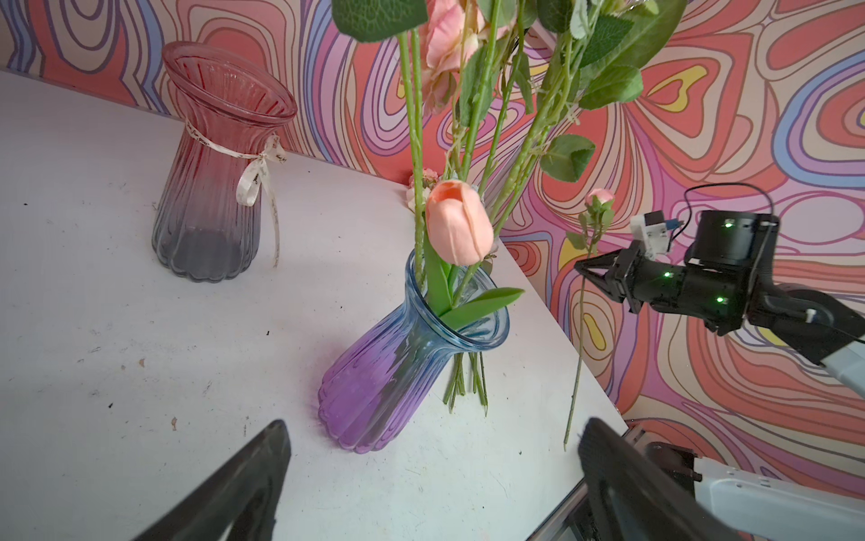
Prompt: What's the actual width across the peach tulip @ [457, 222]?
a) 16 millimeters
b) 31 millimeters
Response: b

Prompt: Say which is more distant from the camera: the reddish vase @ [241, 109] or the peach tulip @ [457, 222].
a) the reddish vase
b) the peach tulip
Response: a

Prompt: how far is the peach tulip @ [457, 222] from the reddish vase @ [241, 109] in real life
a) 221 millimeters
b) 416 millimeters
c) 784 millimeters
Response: a

